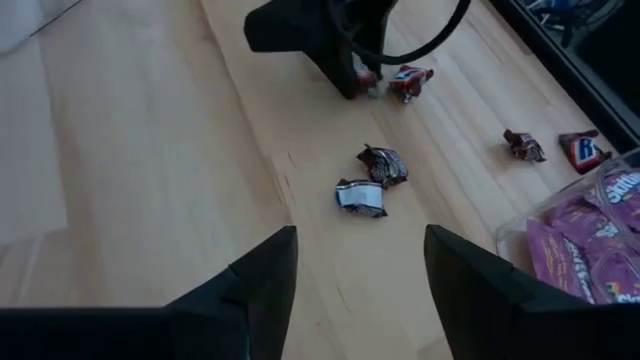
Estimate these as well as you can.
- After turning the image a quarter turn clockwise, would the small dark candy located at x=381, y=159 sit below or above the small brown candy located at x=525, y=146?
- Above.
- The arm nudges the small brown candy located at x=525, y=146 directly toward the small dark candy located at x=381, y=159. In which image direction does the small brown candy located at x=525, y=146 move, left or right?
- Left.
